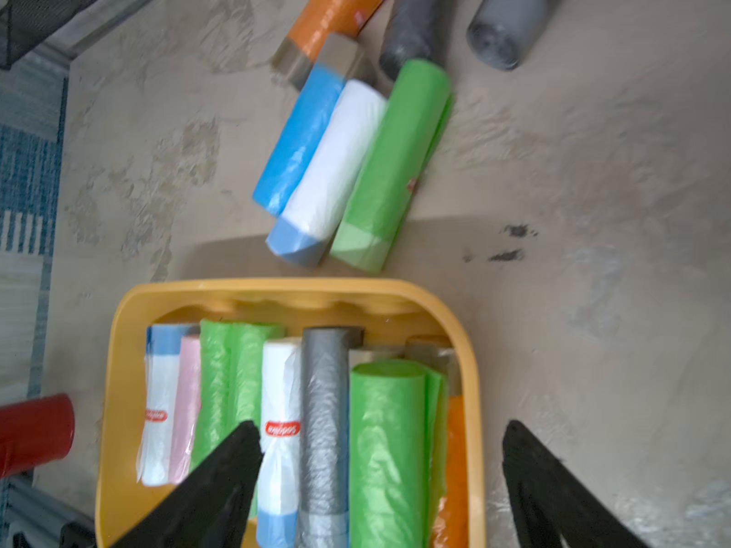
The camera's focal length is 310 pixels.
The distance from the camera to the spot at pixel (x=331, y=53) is 263 mm.
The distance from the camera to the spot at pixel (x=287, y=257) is 269 mm.
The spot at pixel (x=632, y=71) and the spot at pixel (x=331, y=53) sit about 223 mm from each other.
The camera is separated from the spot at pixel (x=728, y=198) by 167 mm.
